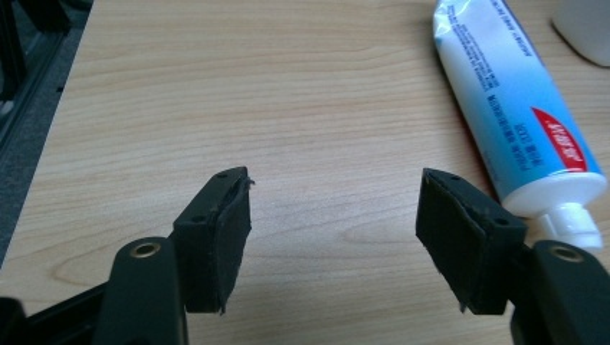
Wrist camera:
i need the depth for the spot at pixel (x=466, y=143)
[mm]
174mm
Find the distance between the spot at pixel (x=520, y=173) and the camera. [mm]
132mm
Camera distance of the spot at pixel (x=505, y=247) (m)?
0.069m
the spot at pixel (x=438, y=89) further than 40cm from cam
no
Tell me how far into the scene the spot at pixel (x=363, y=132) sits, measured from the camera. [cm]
17.3cm
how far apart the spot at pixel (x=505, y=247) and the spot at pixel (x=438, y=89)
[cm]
15.0cm
